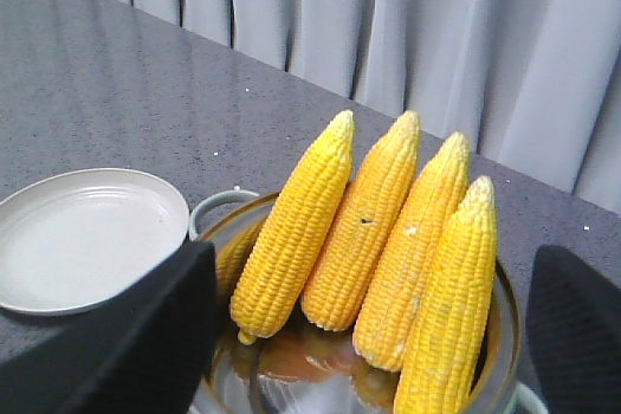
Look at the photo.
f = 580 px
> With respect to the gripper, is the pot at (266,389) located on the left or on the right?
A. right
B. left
B
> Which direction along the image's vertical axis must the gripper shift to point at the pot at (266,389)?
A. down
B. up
A
